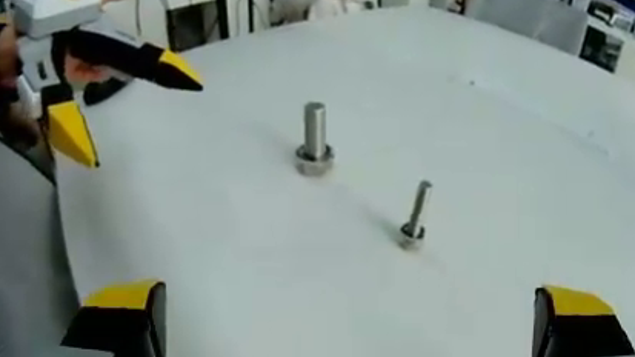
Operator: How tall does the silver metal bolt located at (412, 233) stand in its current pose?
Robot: 2.3 in.
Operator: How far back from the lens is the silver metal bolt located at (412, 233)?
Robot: 9.1 in.
